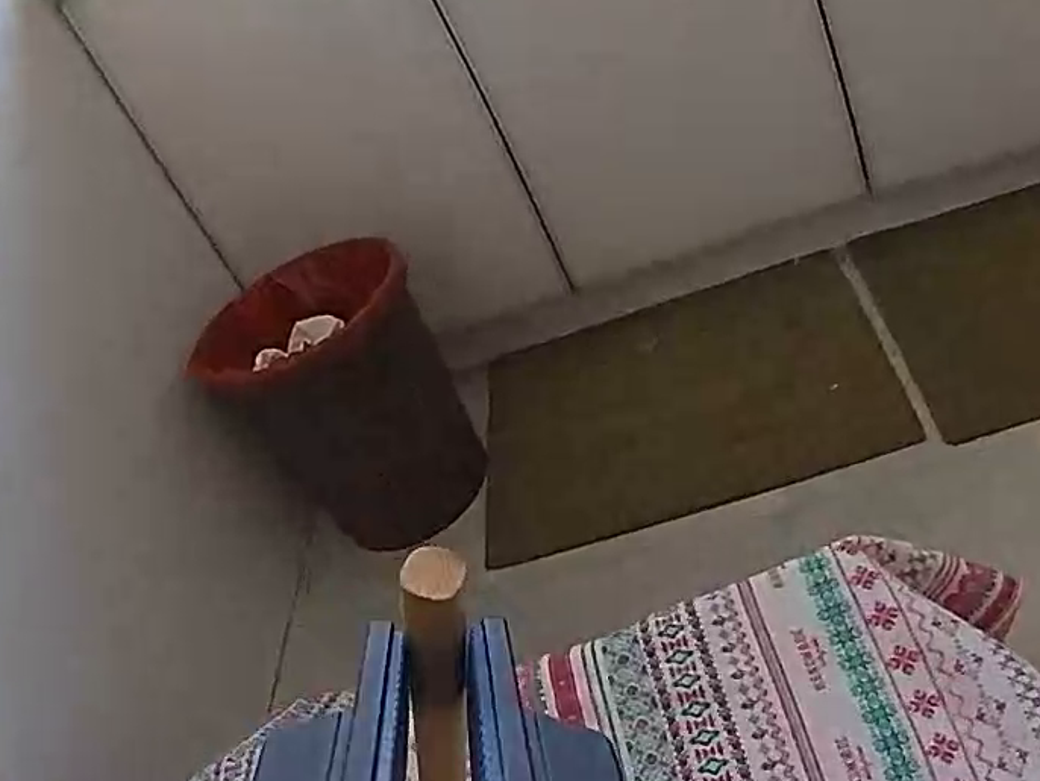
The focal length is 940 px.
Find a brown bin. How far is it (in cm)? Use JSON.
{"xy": [358, 416], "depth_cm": 99.1}
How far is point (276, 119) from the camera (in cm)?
105.9
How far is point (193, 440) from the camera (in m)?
1.023
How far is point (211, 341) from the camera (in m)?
1.063
